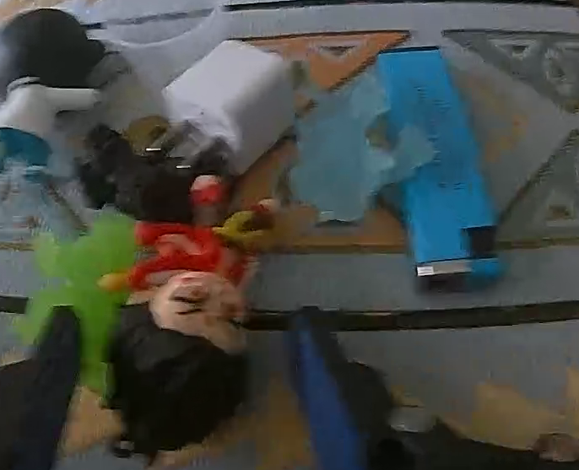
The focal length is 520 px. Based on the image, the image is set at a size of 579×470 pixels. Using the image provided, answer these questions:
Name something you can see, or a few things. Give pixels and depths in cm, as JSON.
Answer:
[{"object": "green toy", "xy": [78, 285], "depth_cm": 12.5}, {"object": "doll", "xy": [179, 348], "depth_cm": 10.7}]

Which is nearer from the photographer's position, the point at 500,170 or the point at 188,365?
the point at 188,365

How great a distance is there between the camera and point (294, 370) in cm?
12.6

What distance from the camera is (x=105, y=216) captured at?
0.139 meters

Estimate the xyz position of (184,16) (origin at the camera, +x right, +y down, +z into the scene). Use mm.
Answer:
(-41, -91, 199)

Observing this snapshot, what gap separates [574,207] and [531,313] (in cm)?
3.8

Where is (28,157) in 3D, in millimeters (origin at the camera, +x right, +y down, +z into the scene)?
(-85, -25, 153)

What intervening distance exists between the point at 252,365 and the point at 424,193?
0.209 feet

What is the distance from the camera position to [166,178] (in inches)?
5.42

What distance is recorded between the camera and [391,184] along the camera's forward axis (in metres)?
0.140

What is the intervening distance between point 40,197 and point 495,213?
0.147 meters

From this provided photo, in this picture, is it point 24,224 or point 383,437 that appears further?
point 24,224

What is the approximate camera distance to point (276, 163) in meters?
0.161

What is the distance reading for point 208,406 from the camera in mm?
112

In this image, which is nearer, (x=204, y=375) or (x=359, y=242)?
(x=204, y=375)

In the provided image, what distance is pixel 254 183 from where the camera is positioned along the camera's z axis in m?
0.158

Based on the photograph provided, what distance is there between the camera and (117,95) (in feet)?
0.595

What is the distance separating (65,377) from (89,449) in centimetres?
4.0
